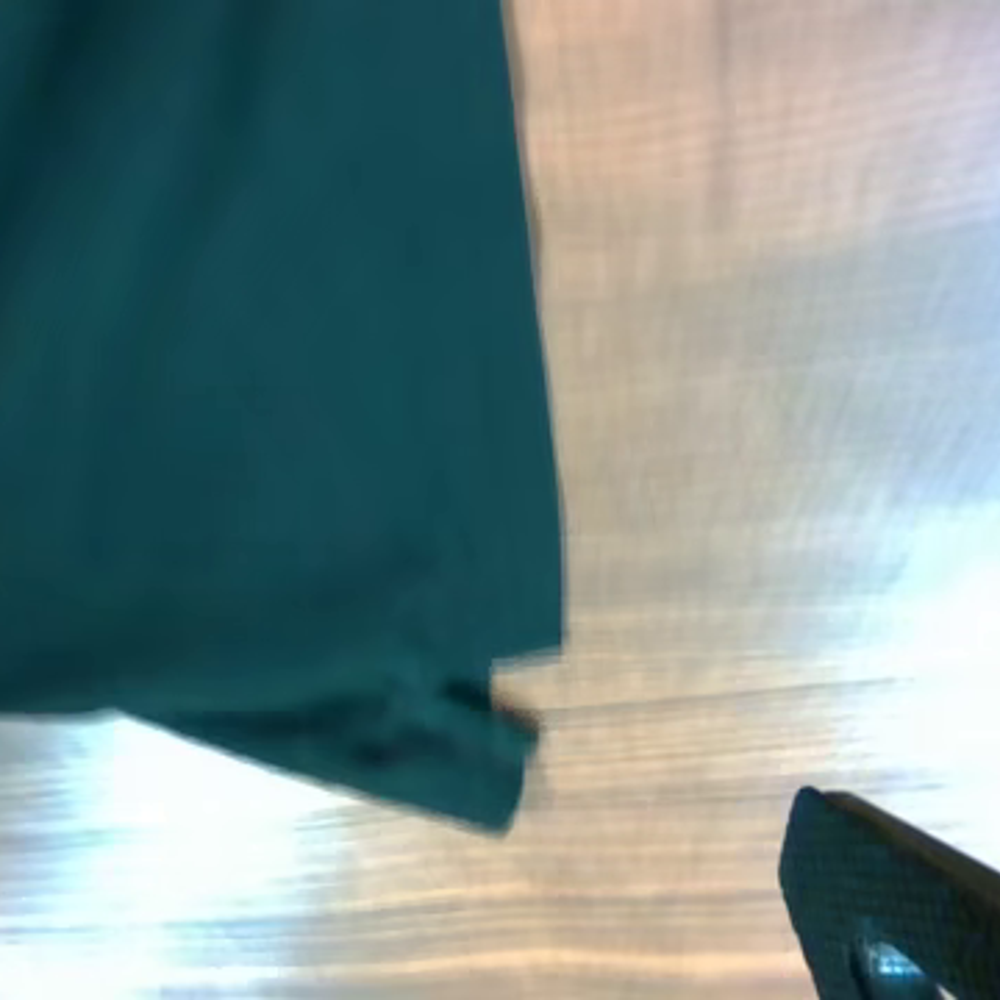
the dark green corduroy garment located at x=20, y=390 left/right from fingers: 104 millimetres to the left
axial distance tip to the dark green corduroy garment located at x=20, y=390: 181 millimetres
